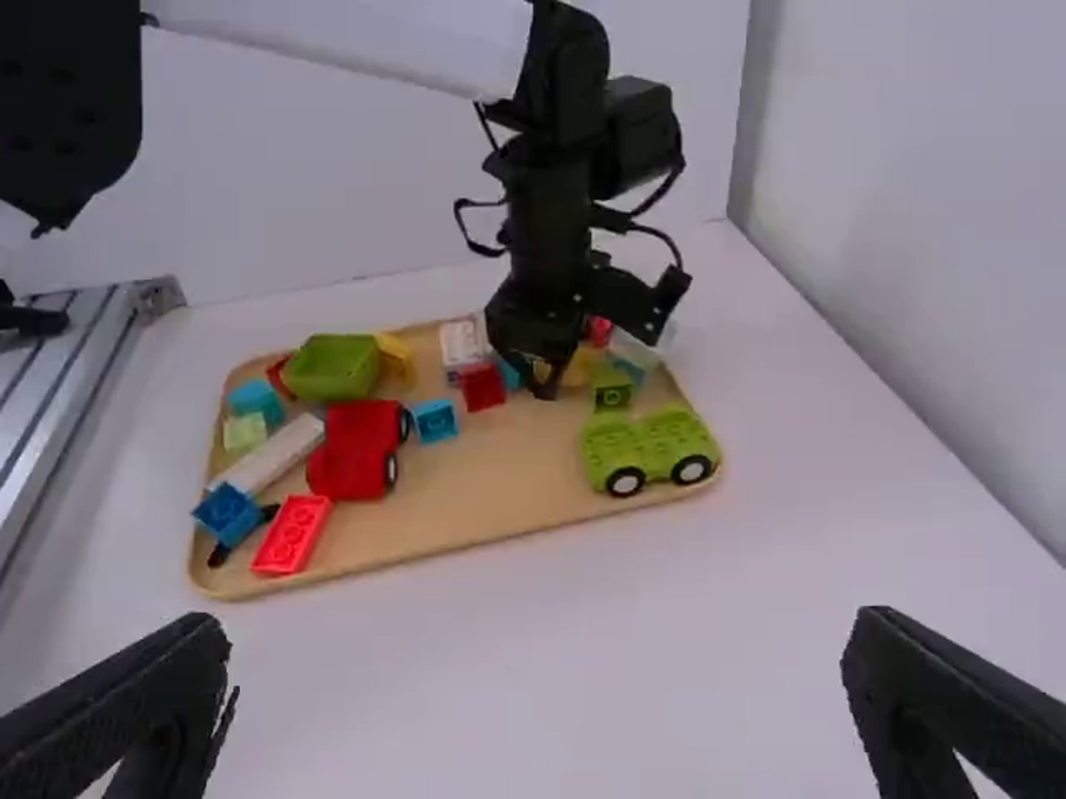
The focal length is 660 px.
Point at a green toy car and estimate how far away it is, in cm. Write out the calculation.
Position in the image: (668, 445)
Opposite edges: (584, 460), (712, 436)
Size in pixels = sqrt((712 - 584)^2 + (460 - 436)^2) = 130 px
Real size ≈ 9.4 cm
Distance from the camera = focal length * real size / size in pixels = 660 * 9.4 / 130 = 47.7 cm
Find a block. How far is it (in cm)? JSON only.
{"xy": [283, 553], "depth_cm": 43.2}
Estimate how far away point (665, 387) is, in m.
0.549
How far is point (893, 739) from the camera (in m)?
0.083
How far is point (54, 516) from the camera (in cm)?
48.9
